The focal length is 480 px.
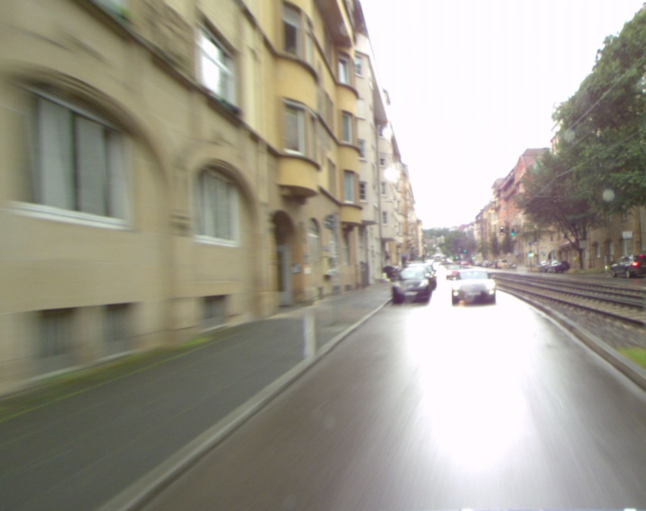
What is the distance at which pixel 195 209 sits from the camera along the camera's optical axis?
11532 mm

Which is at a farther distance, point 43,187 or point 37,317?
point 43,187

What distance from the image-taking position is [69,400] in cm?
692

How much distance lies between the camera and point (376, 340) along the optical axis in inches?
436

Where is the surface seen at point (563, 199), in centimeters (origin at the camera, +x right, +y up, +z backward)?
(2188, 524, -4005)

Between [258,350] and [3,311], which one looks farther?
[258,350]

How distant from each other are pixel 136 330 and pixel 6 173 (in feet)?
10.1

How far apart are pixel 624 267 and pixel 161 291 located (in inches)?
1213

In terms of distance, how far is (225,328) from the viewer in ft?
39.9

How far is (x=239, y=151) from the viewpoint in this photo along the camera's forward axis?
13.3 m

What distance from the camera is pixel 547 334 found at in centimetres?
931

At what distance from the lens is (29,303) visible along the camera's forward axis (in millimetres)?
6979

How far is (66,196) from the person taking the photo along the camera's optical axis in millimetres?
8347

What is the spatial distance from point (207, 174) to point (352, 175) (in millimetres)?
15689

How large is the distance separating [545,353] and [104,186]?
25.2 ft

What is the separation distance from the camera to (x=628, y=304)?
41.9ft

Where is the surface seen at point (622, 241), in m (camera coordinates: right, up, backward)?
(28.81, 1.48, -40.63)

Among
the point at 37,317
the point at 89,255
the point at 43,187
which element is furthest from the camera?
the point at 43,187

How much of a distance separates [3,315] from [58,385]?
47.7 inches

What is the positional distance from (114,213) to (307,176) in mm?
8457

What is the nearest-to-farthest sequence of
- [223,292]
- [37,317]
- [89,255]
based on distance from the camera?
[37,317] → [89,255] → [223,292]

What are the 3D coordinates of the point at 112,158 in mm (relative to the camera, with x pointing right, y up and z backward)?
(-3056, 1515, -9010)

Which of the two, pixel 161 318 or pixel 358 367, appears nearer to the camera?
pixel 358 367
